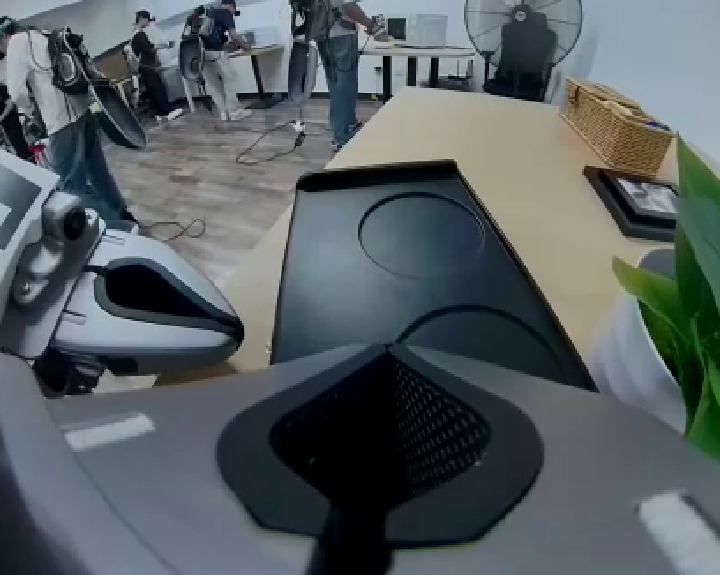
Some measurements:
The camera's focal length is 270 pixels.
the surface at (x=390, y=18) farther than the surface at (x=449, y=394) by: 1.199 metres
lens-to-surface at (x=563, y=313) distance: 0.189 metres
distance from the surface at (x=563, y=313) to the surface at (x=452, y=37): 2.907 metres
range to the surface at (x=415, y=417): 0.094 metres
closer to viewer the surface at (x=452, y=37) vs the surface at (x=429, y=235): the surface at (x=429, y=235)
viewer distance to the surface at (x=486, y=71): 1.643 metres
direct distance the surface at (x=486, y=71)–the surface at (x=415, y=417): 2.672 metres
